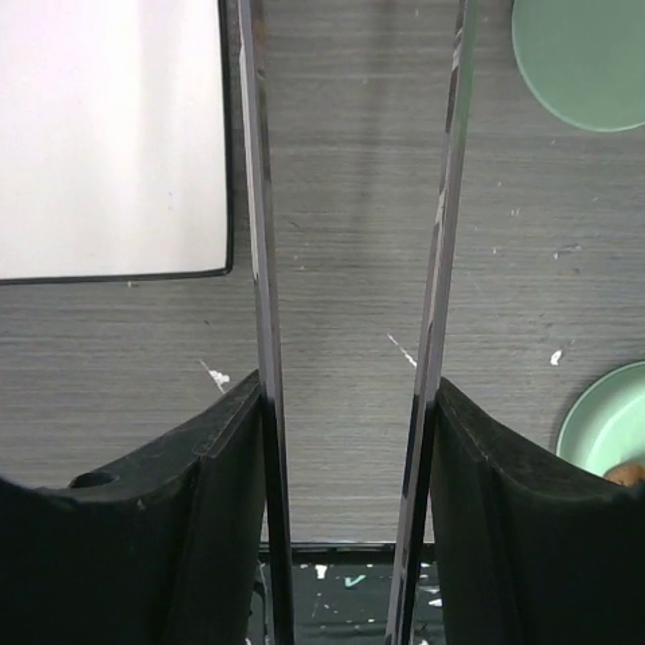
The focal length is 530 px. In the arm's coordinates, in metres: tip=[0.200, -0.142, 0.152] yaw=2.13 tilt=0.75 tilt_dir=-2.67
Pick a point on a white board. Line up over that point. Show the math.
White board: pixel (77, 144)
Where the gripper would land: (329, 321)
Gap right in the picture ≈ -0.124 m
Gap up in the picture ≈ 0.089 m
Picture right, in the arm's axes = (cos(yaw), sin(yaw)) = (cos(2.13), sin(2.13)) = (-0.531, 0.848)
Picture up, in the arm's axes = (-sin(yaw), cos(yaw)) = (-0.848, -0.531)
Move = gap right × picture right + gap up × picture up = -0.124 × (-0.531, 0.848) + 0.089 × (-0.848, -0.531) = (-0.010, -0.152) m
Target = tip + move = (0.200, -0.142) + (-0.010, -0.152) = (0.190, -0.294) m
Length of the move = √((-0.010)² + (-0.152)²) = 0.152 m
Already lined up (within 0.02 m)? 0.152 ≥ 0.02, so no
